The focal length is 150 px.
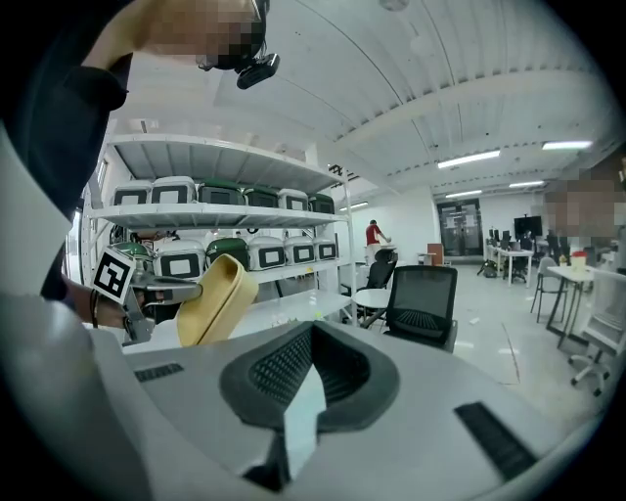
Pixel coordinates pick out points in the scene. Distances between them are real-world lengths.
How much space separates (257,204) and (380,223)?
4.607 m

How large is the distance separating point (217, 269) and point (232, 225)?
1.117 meters

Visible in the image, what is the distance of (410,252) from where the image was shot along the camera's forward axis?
160.16 inches

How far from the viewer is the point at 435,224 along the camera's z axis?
12.074ft

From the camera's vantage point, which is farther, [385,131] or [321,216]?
[385,131]

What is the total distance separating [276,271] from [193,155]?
0.969 m

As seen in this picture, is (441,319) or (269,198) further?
(269,198)

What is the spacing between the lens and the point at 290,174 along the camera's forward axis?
1248 mm

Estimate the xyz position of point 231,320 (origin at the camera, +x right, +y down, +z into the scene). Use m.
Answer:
(-0.128, 0.114, 0.200)

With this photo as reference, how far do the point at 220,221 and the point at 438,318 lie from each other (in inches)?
68.44

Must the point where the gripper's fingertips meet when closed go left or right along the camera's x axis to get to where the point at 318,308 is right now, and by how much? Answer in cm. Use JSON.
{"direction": "right", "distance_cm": 5.6}

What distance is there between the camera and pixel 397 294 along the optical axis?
101.9 centimetres

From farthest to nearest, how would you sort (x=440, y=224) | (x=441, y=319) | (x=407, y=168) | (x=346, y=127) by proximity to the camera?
1. (x=440, y=224)
2. (x=407, y=168)
3. (x=346, y=127)
4. (x=441, y=319)

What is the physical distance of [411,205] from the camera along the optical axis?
3956mm

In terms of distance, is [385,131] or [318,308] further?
[385,131]

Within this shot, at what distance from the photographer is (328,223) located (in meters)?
1.702

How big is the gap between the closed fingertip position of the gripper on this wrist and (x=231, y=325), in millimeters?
172

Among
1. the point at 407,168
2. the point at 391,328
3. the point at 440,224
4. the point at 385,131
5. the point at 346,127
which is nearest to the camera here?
the point at 391,328

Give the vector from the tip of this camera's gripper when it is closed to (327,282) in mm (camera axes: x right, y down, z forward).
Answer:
(188, 386, 1724)

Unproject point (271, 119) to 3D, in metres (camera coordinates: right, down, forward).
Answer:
(-0.500, -1.542, 1.414)

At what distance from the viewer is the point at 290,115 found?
1509mm

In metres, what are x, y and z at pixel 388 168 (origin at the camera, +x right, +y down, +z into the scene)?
(1.757, -1.827, 2.957)

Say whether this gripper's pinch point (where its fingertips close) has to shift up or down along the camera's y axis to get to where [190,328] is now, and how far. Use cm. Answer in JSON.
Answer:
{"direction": "down", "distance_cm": 9.4}

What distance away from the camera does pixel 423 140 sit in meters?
1.819

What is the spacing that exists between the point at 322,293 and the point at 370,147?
2.540m

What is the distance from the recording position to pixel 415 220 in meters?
3.912

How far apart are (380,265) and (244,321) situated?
4.884ft
